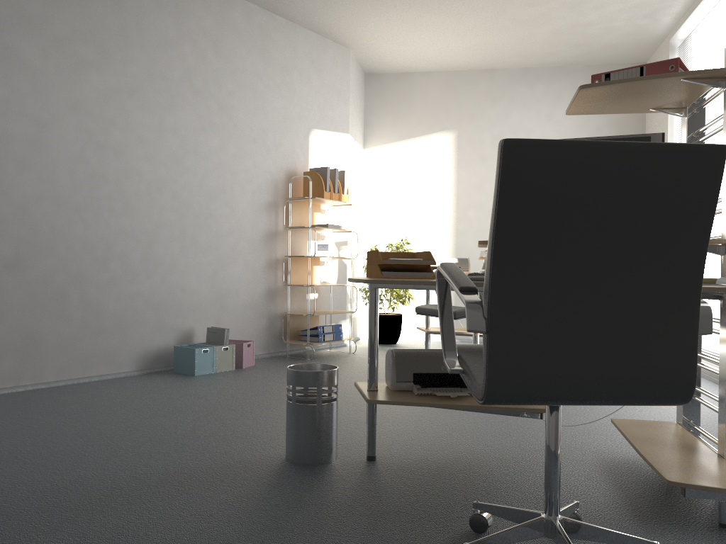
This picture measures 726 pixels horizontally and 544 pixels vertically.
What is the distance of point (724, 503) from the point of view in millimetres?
1897

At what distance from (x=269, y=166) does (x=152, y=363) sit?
195 centimetres

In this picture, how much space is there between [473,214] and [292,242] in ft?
7.32

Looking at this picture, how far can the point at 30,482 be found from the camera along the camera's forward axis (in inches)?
87.0

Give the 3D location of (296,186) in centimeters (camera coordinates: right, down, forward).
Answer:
(-61, -78, 573)

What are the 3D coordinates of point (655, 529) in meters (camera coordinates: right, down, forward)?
(0.87, 0.77, 1.88)

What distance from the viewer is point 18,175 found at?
3798 millimetres

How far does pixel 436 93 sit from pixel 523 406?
17.5ft

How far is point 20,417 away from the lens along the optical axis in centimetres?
314

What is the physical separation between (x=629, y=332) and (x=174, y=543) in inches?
51.7

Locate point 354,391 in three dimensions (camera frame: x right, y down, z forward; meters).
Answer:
(-0.06, 0.75, 3.96)

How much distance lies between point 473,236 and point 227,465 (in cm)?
493

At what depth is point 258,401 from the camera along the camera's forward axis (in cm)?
360

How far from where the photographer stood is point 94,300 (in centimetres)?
420

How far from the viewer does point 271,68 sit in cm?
547

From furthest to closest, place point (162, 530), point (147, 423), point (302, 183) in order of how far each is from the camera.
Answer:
point (302, 183), point (147, 423), point (162, 530)

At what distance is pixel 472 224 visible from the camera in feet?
22.6

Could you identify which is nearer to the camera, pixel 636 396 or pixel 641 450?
pixel 636 396

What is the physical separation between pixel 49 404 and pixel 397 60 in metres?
4.83

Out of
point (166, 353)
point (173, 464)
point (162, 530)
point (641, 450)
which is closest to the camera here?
point (162, 530)

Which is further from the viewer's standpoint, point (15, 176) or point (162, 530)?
point (15, 176)

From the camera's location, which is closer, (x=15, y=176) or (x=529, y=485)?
(x=529, y=485)

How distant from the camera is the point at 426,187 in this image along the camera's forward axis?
6.99 m
